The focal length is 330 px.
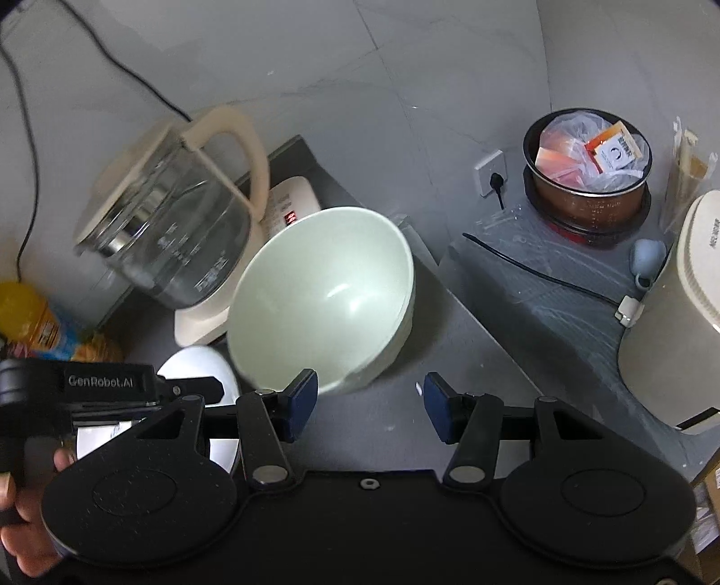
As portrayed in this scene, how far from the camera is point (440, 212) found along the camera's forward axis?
65.6cm

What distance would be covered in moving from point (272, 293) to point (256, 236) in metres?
0.088

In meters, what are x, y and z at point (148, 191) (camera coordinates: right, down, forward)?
(-0.175, -0.084, 0.215)

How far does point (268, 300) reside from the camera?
0.891ft

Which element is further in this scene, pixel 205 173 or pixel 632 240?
pixel 632 240

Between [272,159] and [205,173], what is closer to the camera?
[205,173]

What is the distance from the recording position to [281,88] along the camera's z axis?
0.358 m

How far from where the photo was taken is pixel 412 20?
1.172ft

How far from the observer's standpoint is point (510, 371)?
215 mm

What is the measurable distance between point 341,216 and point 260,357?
12.2 cm

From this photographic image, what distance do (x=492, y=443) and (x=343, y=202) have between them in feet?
1.105

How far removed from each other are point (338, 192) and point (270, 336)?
0.655ft

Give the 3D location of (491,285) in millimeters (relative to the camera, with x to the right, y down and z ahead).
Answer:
(198, -18, 518)

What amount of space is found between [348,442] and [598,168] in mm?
487

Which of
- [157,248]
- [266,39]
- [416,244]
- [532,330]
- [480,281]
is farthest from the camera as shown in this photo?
[416,244]

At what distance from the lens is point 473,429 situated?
7.3 centimetres

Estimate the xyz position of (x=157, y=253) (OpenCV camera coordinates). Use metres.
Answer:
(-0.182, -0.038, 0.247)

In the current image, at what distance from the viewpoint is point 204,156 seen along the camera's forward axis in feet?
0.887

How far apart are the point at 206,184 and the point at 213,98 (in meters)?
0.157

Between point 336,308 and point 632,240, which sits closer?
point 336,308

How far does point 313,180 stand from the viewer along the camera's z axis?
1.347 ft

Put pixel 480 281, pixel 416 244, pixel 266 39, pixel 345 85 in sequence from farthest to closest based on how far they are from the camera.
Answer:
pixel 416 244 > pixel 480 281 > pixel 345 85 > pixel 266 39

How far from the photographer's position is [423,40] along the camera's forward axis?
0.388m
